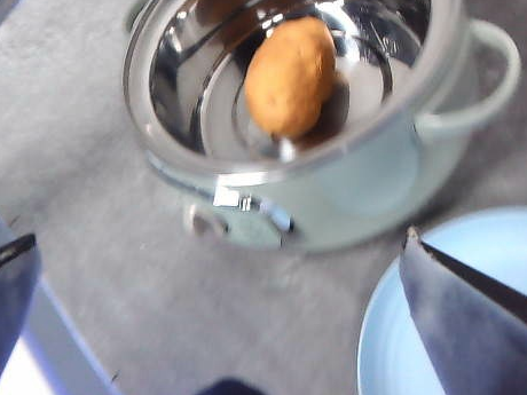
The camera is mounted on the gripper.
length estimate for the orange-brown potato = 3.7 in
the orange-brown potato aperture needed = 2.5 in
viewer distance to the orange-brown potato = 14.4 in
